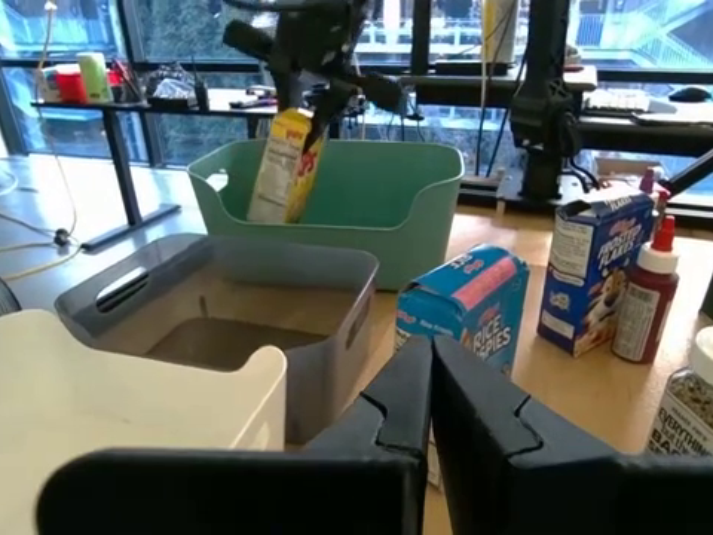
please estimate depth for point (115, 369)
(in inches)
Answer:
Somewhere near 12.3 in.
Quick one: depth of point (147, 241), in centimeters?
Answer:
Roughly 274.3 cm from the viewpoint.
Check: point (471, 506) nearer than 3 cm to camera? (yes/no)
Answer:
no
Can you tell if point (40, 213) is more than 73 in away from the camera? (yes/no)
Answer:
yes
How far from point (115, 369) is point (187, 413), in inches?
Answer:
Roughly 2.1 in in a straight line.
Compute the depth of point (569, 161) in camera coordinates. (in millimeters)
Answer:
695 mm.
